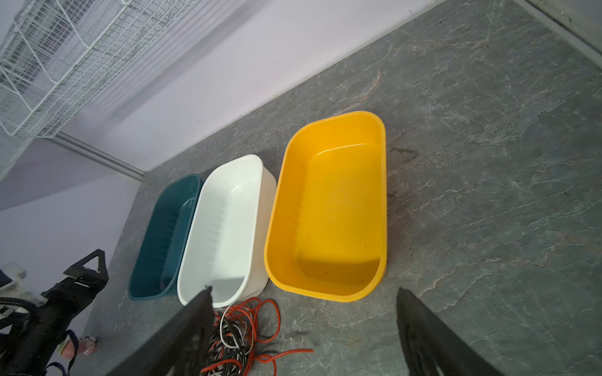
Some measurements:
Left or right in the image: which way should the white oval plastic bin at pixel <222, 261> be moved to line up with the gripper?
Right.
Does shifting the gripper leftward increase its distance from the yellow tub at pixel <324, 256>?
Yes.
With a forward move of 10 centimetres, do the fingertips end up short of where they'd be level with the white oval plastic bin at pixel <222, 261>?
Yes.
